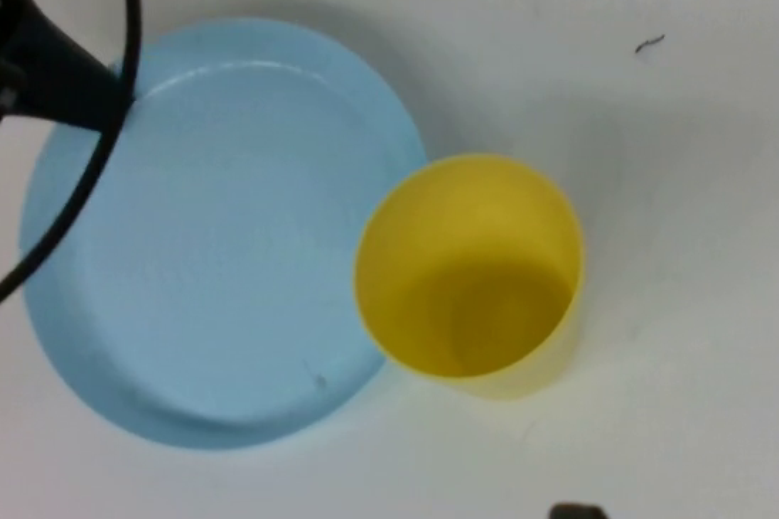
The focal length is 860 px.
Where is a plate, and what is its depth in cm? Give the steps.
Position in the image: (212, 248)
Edges: (148, 438), (342, 48)
Size in the image = √((342 - 148)² + (438 - 48)²) = 436 px
True size ≈ 19.9 cm
Distance from the camera = focal length × true size / size in the image = 860 × 19.9 / 436 = 39.3 cm
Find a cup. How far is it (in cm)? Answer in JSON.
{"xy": [469, 273], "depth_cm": 35.6}
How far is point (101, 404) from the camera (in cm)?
39.1
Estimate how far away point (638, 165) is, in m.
0.36
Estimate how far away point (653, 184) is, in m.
0.35
